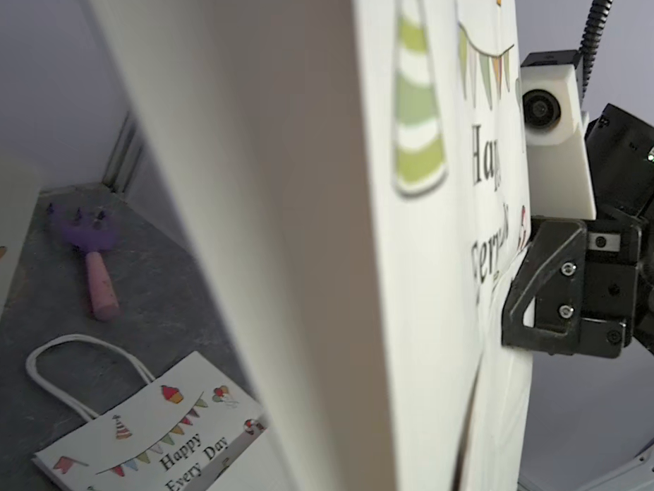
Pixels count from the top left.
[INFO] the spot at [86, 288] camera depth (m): 0.70
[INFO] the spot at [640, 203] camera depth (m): 0.25
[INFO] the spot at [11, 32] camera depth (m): 0.66
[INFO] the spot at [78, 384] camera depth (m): 0.58
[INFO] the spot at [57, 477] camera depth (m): 0.49
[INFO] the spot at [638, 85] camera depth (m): 0.58
